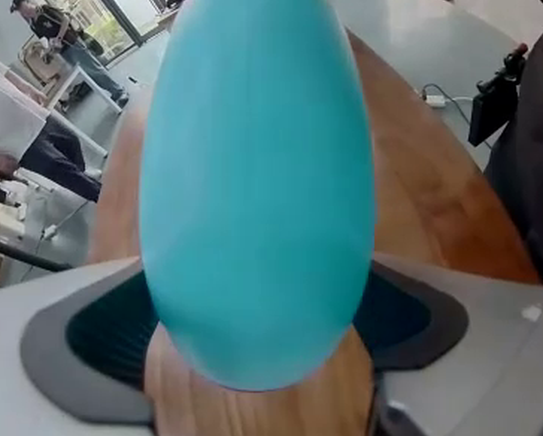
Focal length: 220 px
| point (215, 103) camera distance (m) | 0.056 |
| the bottle near (255, 157) camera distance (m) | 0.059 |
| point (151, 69) camera distance (m) | 2.282 |
| point (188, 202) camera distance (m) | 0.065 |
| point (431, 218) camera distance (m) | 0.214 |
| point (217, 127) camera distance (m) | 0.058 |
| depth of point (129, 14) (m) | 2.289 |
